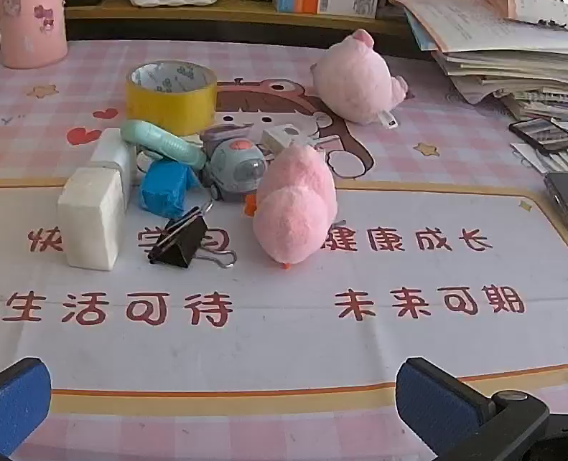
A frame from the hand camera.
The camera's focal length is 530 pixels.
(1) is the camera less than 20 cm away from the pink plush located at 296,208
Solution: Nope.
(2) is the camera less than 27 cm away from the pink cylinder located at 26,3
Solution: Nope.
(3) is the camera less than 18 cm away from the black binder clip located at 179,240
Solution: Nope.
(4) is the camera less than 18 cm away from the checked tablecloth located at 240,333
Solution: Nope.
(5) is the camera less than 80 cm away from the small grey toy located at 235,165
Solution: Yep.
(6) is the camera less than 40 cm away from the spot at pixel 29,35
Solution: Nope.
